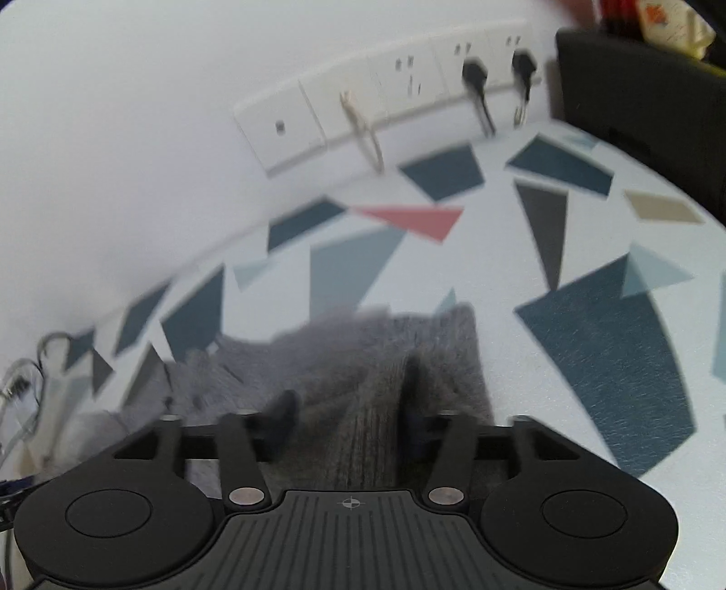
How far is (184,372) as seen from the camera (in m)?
0.256

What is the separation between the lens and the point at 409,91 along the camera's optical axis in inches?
13.90

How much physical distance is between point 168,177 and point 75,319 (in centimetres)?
35.0

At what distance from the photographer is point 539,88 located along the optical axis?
1.182ft

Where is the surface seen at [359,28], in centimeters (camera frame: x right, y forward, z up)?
(1.4, 29.3, 33.7)

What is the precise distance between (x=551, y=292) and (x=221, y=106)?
39.3 centimetres

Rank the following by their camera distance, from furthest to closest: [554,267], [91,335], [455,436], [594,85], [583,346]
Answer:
1. [91,335]
2. [594,85]
3. [554,267]
4. [583,346]
5. [455,436]

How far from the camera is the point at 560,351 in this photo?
18.4 cm

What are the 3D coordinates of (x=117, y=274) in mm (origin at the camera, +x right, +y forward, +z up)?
(-367, 457, 69)

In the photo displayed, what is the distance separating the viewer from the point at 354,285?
0.290 m

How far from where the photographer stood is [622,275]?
0.193 m

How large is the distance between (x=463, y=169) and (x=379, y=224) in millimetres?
128

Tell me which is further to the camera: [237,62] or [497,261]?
[237,62]

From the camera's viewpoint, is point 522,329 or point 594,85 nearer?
point 522,329

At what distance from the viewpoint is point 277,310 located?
308mm

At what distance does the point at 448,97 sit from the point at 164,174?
383mm

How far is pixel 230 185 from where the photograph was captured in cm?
40.0

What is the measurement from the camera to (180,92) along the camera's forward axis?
31.2 centimetres

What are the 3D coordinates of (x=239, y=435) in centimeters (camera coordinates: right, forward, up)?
(-2.7, 8.1, -3.0)

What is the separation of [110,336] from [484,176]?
0.546 meters

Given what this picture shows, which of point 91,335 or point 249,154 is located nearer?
point 249,154

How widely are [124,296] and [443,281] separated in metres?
0.485

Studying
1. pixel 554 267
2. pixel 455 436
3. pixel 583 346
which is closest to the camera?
pixel 455 436
